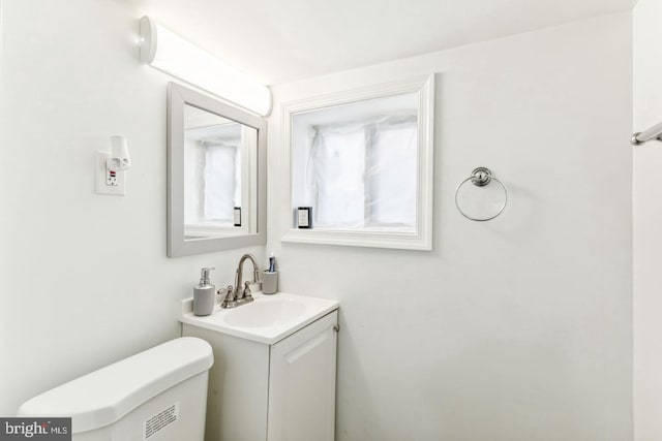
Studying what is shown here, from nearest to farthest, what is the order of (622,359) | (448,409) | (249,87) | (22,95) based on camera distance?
1. (22,95)
2. (622,359)
3. (448,409)
4. (249,87)

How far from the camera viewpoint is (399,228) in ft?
5.57

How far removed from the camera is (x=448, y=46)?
55.2 inches

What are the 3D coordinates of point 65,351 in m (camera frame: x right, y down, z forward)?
(-0.88, 0.43, 1.01)

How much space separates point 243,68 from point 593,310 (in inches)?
76.9

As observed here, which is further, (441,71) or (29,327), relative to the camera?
(441,71)

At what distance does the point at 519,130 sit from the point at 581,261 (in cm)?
58

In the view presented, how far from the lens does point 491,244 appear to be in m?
1.34

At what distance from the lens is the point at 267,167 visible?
189 centimetres

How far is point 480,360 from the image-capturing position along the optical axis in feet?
4.47

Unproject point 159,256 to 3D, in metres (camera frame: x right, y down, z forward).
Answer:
(-0.73, 0.16, 1.31)

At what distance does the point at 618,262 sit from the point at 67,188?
1985 millimetres

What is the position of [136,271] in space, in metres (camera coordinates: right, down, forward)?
(-0.78, 0.20, 1.22)

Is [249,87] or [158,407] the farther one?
[249,87]

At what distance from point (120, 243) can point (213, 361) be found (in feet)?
1.95

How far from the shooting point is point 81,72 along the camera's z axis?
3.40 ft

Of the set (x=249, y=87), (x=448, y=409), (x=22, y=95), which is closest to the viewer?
(x=22, y=95)

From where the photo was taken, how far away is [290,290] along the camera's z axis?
1.82m

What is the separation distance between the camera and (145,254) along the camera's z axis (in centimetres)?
125

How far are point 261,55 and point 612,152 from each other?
5.11 ft

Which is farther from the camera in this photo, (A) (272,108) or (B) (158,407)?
(A) (272,108)

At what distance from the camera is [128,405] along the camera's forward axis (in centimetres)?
87

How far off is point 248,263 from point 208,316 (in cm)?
45
